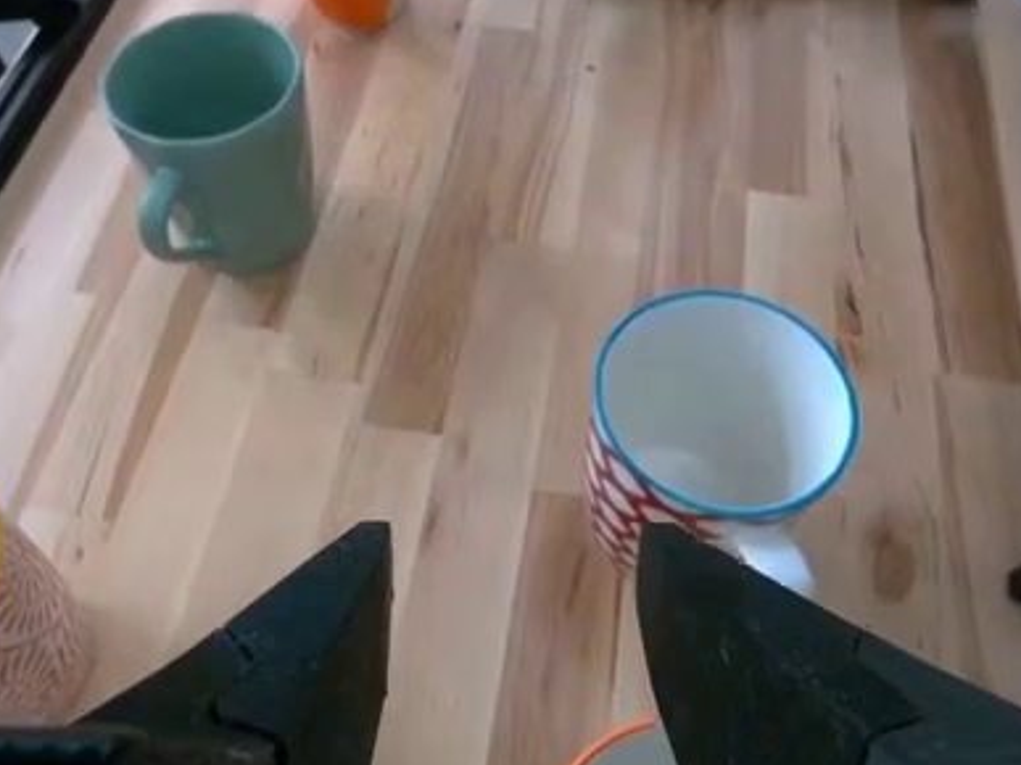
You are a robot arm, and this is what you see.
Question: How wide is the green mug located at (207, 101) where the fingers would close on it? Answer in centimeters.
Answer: 7.5

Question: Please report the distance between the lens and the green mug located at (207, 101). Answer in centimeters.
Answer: 42.7

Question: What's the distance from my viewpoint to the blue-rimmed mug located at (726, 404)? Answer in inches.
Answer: 12.3

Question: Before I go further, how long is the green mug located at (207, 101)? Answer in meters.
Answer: 0.118

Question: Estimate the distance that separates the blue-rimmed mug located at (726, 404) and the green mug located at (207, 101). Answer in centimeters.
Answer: 29.4

